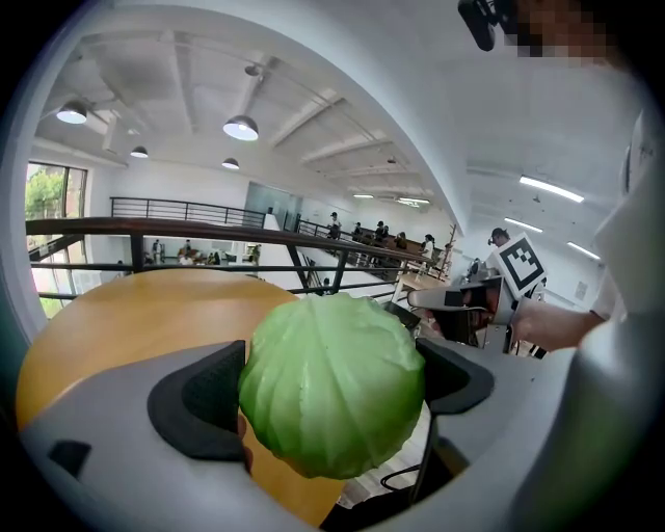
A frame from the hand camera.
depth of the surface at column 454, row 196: 2.65 m
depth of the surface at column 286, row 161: 5.36 m
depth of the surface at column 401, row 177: 4.66 m
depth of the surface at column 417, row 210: 5.54 m
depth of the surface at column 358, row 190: 6.55 m
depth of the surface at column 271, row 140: 4.41 m
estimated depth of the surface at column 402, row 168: 4.06 m
